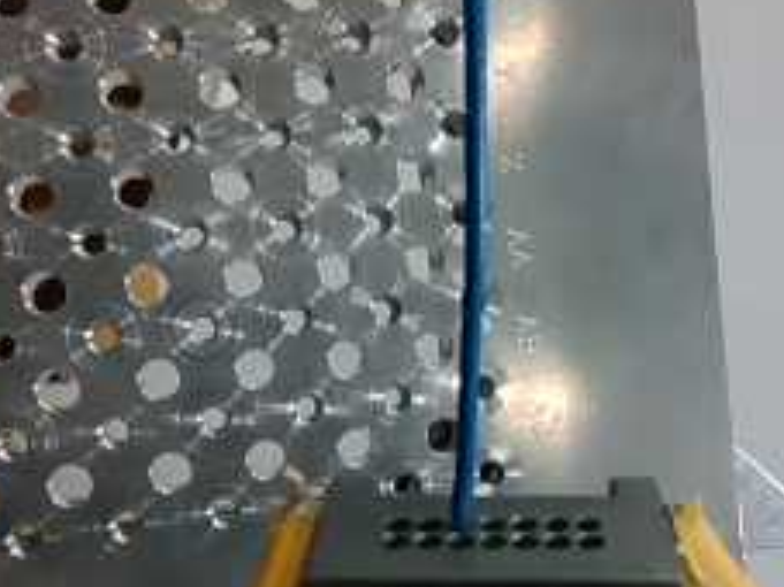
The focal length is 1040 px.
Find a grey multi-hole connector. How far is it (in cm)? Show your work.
Position in the image: (561, 578)
Opposite edges: (309, 564), (678, 564)
Size in the image = 678 - 309 = 369 px
Actual size ≈ 4.0 cm
Distance from the camera = focal length * actual size / size in the image = 1040 * 4.0 / 369 = 11.3 cm
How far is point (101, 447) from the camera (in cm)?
21.8
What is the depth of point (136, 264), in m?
0.219
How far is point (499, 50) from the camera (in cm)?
23.7
